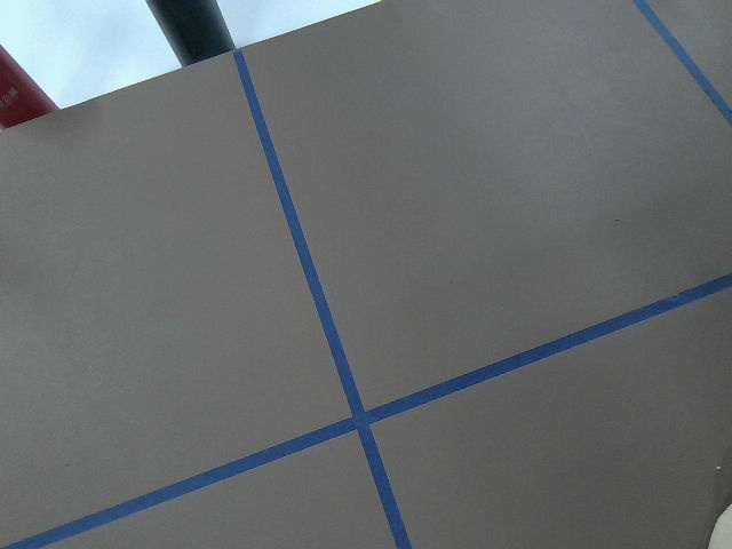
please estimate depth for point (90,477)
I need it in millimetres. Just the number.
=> 409
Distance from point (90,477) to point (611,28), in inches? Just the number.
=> 24.2
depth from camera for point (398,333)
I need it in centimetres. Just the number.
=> 42.9
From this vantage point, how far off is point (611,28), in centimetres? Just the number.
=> 52.3
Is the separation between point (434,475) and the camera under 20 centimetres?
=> no
